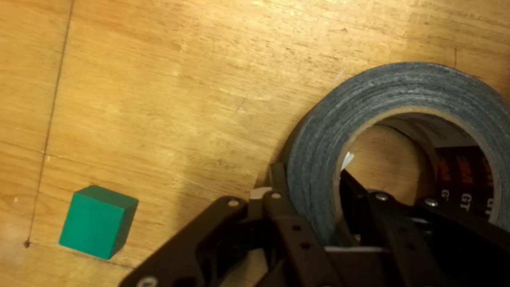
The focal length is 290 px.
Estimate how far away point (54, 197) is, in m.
0.190
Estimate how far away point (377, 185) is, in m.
0.191
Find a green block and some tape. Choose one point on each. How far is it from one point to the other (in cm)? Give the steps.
Green block: pixel (95, 223), depth ~ 17.0 cm
Tape: pixel (315, 159), depth ~ 14.1 cm
Gap across the image ~ 12.8 cm
Depth gap = 17.0 - 14.1 = 2.9 cm
Distance = sqrt(gap across the image**2 + depth gap**2) = sqrt(12.8**2 + 2.9**2) = 13.1 cm
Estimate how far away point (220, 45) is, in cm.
18.3
